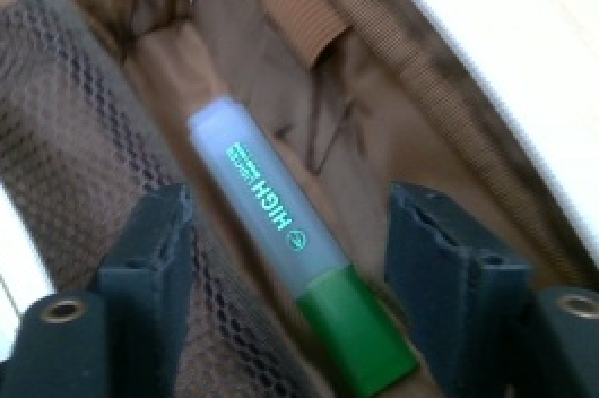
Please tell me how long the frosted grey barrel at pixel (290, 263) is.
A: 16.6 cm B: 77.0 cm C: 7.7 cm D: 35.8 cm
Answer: C
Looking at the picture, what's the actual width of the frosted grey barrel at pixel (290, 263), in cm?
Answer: 2.3 cm
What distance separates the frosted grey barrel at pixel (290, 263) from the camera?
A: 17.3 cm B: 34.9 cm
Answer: A
